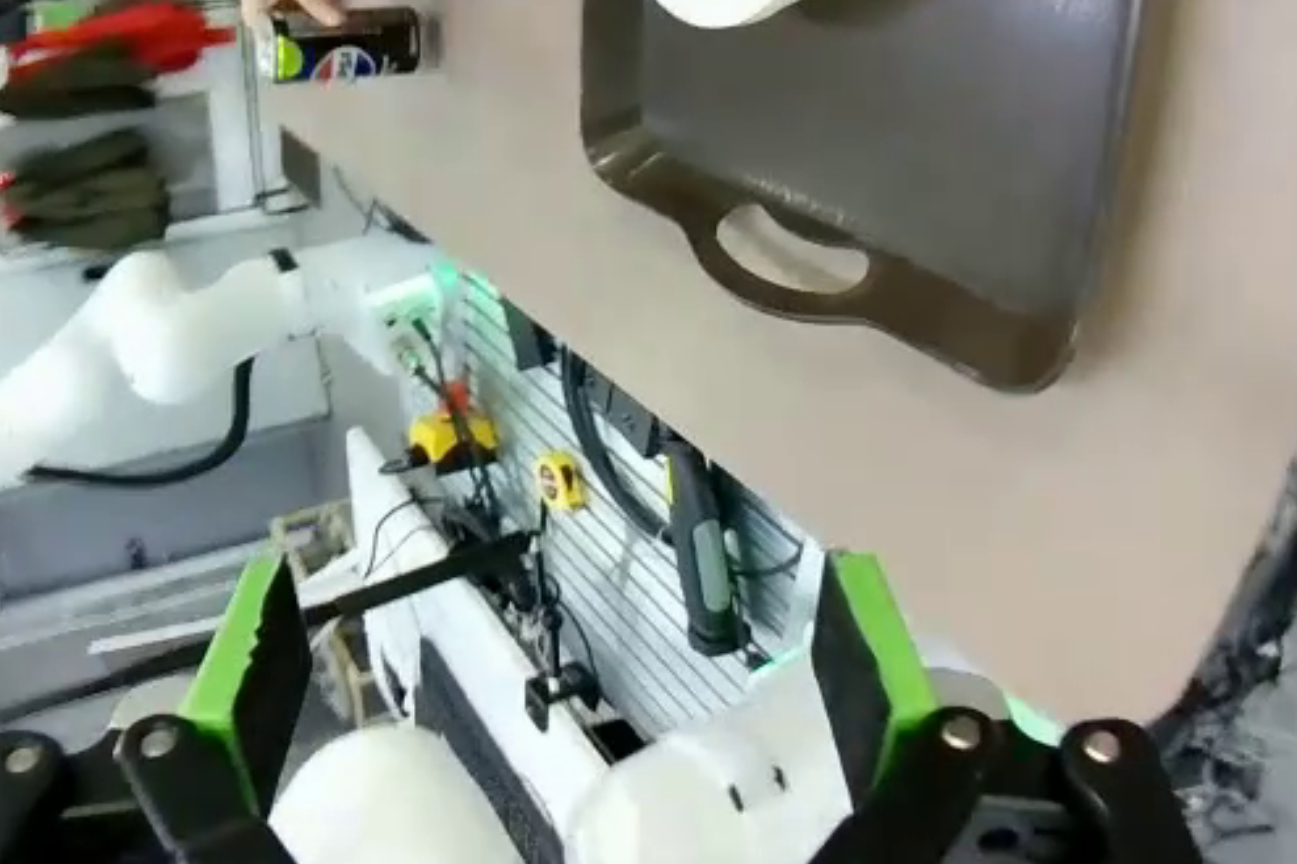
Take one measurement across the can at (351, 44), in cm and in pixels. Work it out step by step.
Actual span ≈ 12.0 cm
Opposite edges: (258, 50), (424, 41)
Span in the image = √((424 - 258)² + (50 - 41)²) = 166 px
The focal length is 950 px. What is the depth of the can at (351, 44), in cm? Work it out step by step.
Depth = focal length · actual span / span in the image = 950 · 12.0 / 166 = 68.7 cm
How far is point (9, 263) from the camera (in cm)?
387.5
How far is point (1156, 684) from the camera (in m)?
0.266
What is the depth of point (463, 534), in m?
1.197
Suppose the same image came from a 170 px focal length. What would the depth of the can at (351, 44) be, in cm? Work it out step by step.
Depth = focal length · actual span / span in the image = 170 · 12.0 / 166 = 12.3 cm
